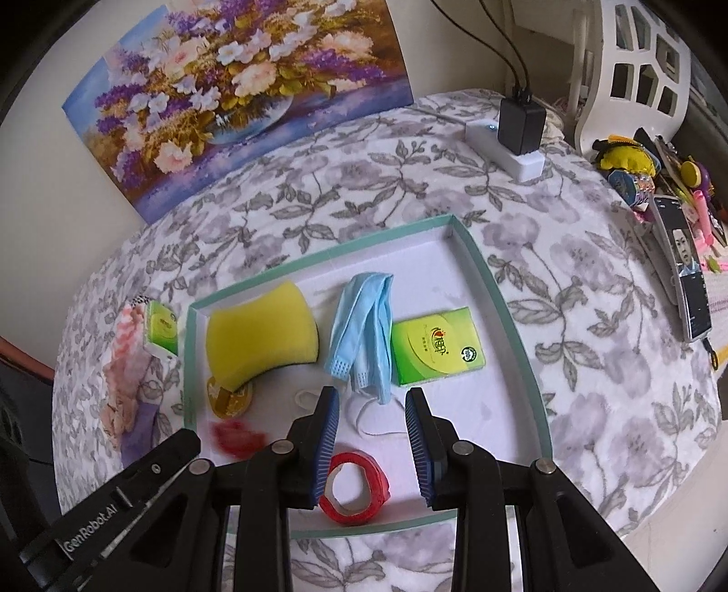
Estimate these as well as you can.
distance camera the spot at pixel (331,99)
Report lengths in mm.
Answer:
357 millimetres.
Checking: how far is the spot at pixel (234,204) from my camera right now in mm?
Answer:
367 millimetres.
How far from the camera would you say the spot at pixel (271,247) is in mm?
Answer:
306 millimetres.
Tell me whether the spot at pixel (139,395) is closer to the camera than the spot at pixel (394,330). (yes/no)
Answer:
No.
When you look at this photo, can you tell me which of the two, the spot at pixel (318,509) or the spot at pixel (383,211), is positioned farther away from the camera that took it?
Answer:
The spot at pixel (383,211).
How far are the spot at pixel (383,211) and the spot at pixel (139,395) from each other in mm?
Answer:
392 millimetres.
